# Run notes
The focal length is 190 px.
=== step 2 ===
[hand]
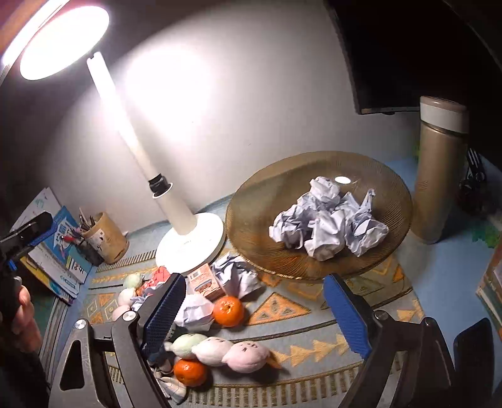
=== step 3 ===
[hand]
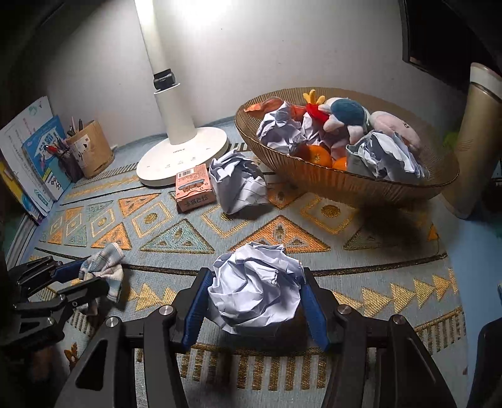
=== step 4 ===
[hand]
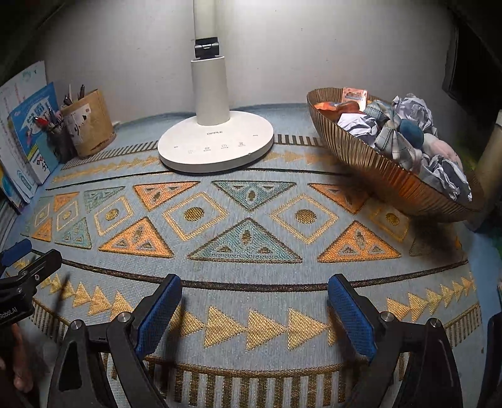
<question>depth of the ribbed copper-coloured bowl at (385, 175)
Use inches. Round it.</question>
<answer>5 inches</answer>
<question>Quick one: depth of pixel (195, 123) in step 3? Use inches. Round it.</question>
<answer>13 inches</answer>
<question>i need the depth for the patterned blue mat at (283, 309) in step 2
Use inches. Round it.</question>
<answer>9 inches</answer>
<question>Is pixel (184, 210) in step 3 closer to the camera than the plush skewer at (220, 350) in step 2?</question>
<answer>no</answer>
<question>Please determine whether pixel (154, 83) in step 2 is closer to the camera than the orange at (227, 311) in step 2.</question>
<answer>no</answer>
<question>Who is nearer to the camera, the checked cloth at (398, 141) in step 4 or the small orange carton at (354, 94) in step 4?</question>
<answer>the checked cloth</answer>
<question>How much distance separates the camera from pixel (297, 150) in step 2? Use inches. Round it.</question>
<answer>14 inches</answer>
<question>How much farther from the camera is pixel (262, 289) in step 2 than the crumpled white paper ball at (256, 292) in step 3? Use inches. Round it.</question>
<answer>7 inches</answer>
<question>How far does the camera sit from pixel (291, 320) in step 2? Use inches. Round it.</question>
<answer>8 inches</answer>
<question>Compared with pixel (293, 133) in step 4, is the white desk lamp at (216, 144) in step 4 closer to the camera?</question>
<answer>yes</answer>
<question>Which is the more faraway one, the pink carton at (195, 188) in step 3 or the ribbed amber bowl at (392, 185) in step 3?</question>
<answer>the pink carton</answer>
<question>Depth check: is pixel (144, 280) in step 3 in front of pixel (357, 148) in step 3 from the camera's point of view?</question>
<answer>no</answer>
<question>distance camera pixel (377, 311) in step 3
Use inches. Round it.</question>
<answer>4 inches</answer>
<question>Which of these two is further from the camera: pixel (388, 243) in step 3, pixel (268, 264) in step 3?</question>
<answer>pixel (388, 243) in step 3</answer>
